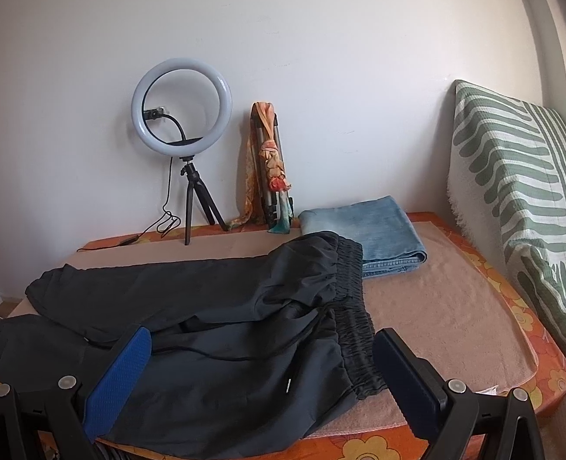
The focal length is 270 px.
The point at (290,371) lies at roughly 10 inches from the camera.
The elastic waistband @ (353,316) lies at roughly 13 inches from the camera.
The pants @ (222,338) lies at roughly 12 inches from the camera.
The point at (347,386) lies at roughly 10 inches from the camera.
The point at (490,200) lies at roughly 20 inches from the camera.
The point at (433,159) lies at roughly 26 inches from the camera.
